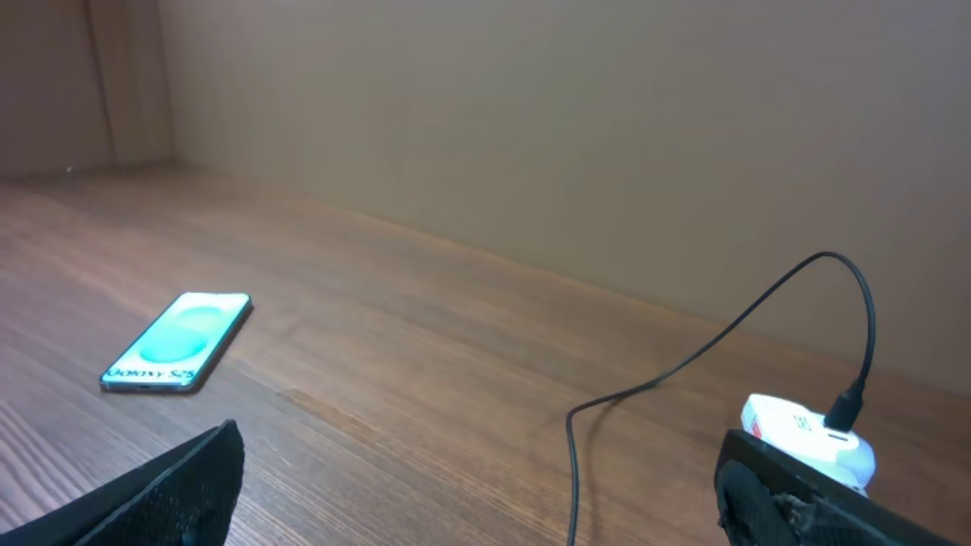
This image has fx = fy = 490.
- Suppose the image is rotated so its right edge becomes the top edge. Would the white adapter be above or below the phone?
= above
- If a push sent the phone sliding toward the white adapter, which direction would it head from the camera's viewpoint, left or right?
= right
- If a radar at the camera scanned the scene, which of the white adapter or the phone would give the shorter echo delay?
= the white adapter
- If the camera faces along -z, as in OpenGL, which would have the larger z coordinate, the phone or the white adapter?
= the white adapter
